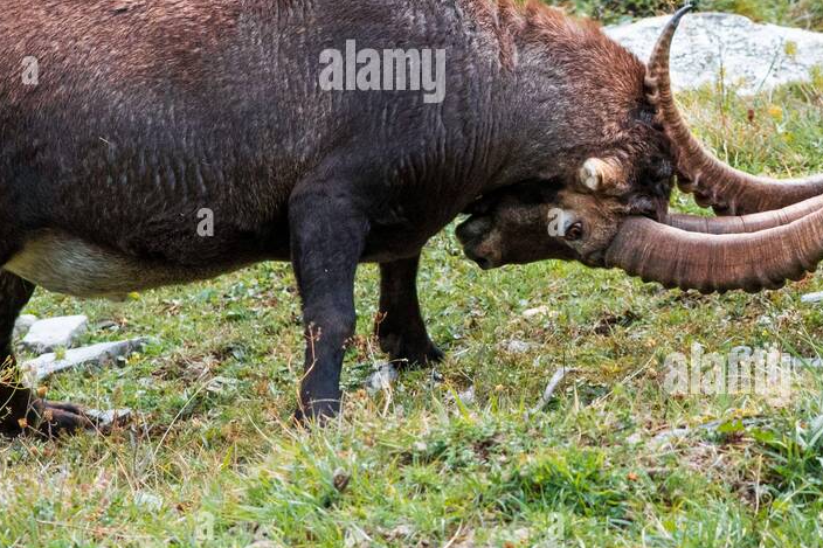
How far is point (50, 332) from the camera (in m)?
8.258
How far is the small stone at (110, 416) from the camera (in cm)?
730.5
